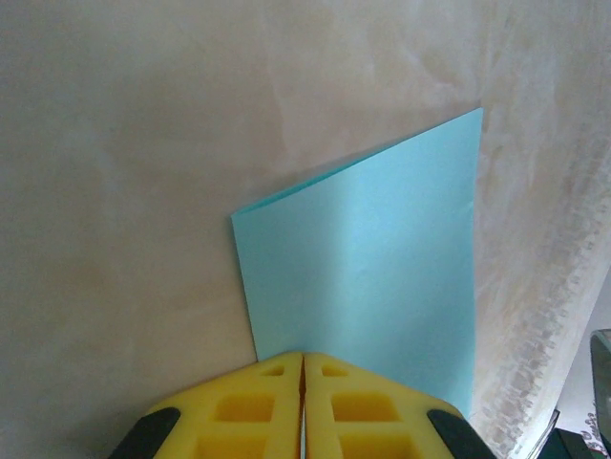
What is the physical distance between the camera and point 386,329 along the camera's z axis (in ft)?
0.41

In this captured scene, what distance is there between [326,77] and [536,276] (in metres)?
0.23

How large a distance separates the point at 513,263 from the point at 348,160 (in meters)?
0.15

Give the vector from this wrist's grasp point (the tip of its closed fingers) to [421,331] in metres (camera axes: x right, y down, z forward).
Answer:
(0.046, 0.003, 0.050)

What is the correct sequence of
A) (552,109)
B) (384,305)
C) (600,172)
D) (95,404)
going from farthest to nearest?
(600,172), (552,109), (384,305), (95,404)

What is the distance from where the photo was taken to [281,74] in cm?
6.6

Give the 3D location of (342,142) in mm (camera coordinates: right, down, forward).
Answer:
(9, -20, 81)

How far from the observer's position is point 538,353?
1.082 feet

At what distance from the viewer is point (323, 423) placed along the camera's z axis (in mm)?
60

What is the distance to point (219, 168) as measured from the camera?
0.207 ft

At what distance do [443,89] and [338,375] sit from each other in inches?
3.13

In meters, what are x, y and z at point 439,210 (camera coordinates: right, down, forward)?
(0.046, -0.007, 0.123)

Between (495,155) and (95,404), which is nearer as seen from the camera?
(95,404)

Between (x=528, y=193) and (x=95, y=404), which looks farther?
(x=528, y=193)

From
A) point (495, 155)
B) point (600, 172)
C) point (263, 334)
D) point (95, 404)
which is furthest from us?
point (600, 172)

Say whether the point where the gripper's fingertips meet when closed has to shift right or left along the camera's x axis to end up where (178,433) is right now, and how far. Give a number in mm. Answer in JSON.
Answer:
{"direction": "left", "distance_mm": 19}

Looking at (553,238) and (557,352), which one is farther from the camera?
(557,352)

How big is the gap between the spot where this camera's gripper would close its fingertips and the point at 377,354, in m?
0.04

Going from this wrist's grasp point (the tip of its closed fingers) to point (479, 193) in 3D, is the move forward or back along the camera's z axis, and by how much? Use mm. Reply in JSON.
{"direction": "forward", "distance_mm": 46}

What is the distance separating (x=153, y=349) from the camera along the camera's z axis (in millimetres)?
64

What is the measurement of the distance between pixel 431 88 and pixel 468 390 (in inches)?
6.92

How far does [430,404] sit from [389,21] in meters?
0.08

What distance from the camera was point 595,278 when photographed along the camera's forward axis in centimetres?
44.9

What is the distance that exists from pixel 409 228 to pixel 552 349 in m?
0.36

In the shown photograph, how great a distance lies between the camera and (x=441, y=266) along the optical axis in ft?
0.46

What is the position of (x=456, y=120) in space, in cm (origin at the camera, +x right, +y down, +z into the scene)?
(4.7, -3.4, 11.2)

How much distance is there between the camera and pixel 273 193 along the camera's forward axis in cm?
7.3
